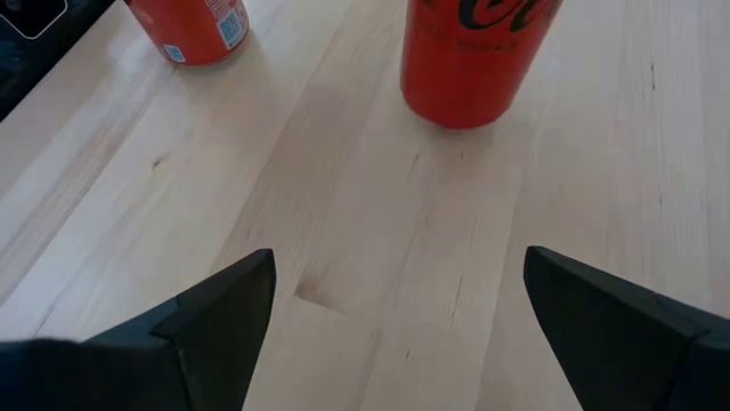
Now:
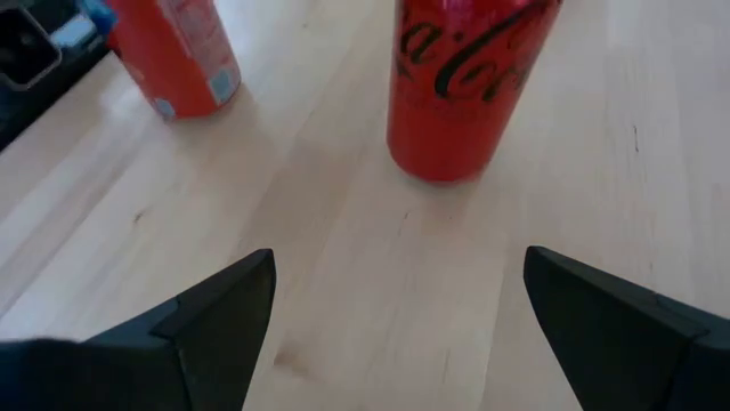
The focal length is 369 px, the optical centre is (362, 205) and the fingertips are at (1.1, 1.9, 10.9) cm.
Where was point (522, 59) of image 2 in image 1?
out of view
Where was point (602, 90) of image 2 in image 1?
[621, 27]
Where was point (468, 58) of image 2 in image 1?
out of view
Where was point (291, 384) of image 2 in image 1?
[313, 311]
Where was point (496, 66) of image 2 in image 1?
out of view
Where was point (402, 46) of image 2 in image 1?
out of view
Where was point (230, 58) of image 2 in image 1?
[238, 1]
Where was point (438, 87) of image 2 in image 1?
[462, 12]
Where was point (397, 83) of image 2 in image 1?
[415, 13]
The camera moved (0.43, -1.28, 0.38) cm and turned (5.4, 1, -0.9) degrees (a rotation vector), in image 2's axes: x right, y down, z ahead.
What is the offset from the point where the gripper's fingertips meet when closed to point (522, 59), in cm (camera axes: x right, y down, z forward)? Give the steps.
Same point in image 1: out of view, so can't triangulate
Estimated depth ≈ 14.7 cm
Right of the camera ≈ 6.5 cm
Down from the camera ≈ -5.9 cm
Offset = (right, down, depth) - fingertips = (6.5, -5.9, 14.7) - (1.1, 1.9, 10.9) = (5.4, -7.8, 3.8) cm
Between the fingers? no
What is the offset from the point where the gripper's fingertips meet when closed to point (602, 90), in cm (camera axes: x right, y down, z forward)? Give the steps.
Same point in image 1: (621, 27)
Lens distortion: small, but the shift is too small to rely on once the turn is undone
Estimated depth ≈ 25.3 cm
Right of the camera ≈ 16.7 cm
Down from the camera ≈ -8.0 cm
Offset = (right, down, depth) - fingertips = (16.7, -8.0, 25.3) - (1.1, 1.9, 10.9) = (15.6, -9.9, 14.4) cm
Between the fingers? no
